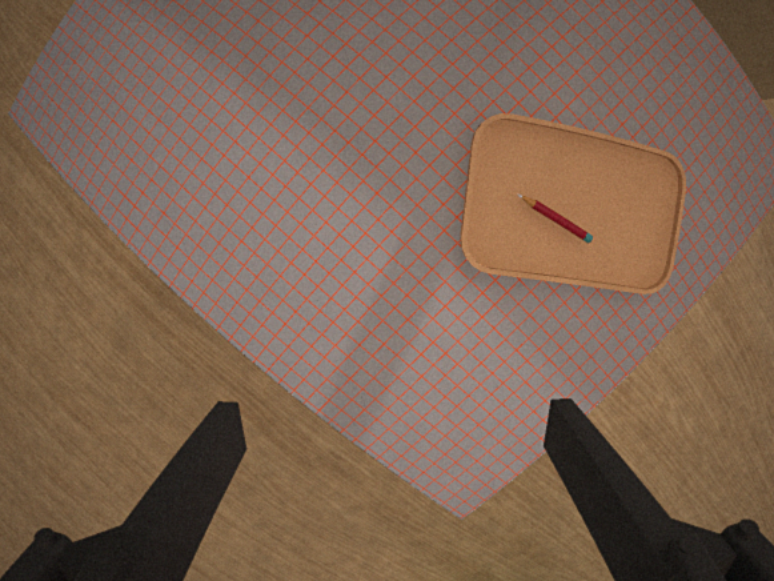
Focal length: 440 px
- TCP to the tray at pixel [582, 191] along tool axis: 293 millimeters
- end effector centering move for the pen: 154 millimeters to the right, then 42 millimeters up
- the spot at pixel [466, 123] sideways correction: 68 millimeters to the right
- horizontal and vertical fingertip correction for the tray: 182 millimeters to the right, then 71 millimeters up
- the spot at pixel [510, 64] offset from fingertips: 110 millimeters to the right, then 190 millimeters up, then 297 millimeters forward
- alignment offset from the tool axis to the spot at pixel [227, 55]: 161 millimeters to the left, then 209 millimeters up
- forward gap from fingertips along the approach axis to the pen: 285 millimeters
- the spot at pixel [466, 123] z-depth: 369 millimeters
